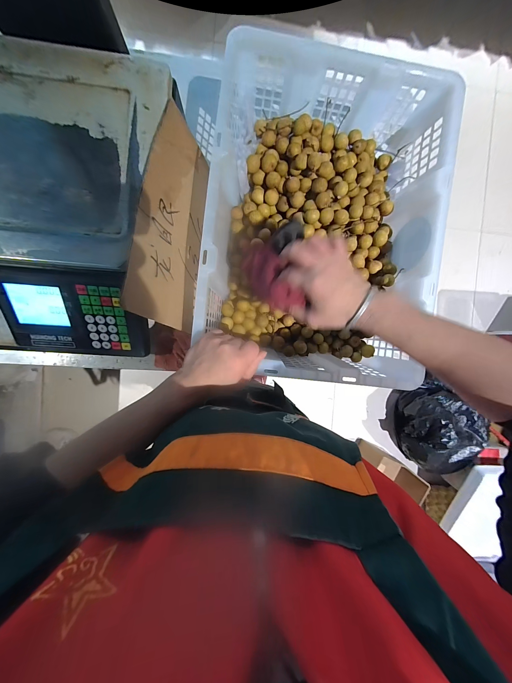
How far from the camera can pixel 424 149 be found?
389 mm

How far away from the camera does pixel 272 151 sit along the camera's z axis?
411 mm

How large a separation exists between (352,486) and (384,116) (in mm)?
546

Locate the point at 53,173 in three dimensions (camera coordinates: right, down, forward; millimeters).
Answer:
(-271, -226, 325)

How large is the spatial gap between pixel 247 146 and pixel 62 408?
1.397 meters

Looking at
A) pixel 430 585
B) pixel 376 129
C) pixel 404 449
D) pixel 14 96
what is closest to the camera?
pixel 430 585

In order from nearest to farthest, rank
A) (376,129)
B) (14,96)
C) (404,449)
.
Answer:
(14,96) < (376,129) < (404,449)

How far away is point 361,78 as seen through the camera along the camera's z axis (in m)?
0.348

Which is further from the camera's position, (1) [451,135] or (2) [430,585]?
(1) [451,135]

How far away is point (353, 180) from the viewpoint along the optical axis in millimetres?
404

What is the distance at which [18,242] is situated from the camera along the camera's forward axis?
323mm

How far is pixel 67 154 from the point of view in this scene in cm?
32.2

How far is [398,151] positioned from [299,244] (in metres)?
0.332

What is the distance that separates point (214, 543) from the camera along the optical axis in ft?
0.507

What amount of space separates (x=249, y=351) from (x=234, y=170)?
0.973 ft

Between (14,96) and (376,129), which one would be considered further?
(376,129)

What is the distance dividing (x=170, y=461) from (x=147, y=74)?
18.74 inches

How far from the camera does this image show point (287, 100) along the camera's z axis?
1.277 feet

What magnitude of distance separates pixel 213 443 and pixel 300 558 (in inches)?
4.14

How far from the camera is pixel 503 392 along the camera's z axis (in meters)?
0.224

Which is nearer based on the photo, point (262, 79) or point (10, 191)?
point (10, 191)

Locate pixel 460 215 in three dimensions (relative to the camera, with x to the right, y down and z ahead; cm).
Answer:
(109.3, -67.3, 129.5)

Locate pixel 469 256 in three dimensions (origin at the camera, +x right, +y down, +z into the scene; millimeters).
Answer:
(1170, -464, 1330)
